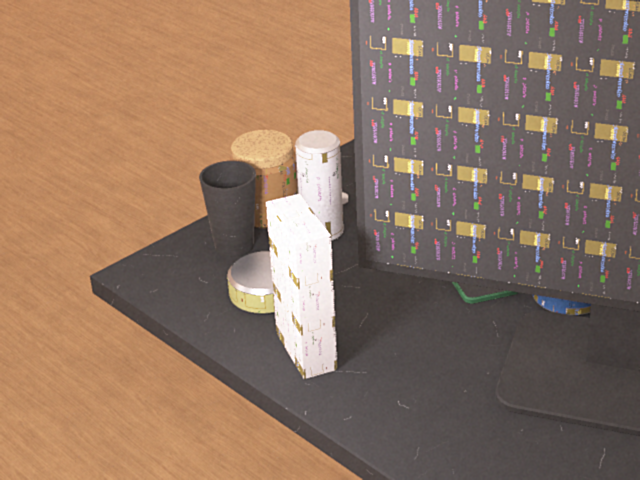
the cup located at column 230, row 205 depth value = 1.5m
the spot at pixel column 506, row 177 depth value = 1.3m
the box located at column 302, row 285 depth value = 1.3m
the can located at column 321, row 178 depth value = 1.5m
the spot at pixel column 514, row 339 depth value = 1.4m
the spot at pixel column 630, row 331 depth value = 1.3m
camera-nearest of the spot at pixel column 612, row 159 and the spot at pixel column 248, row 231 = The spot at pixel column 612, row 159
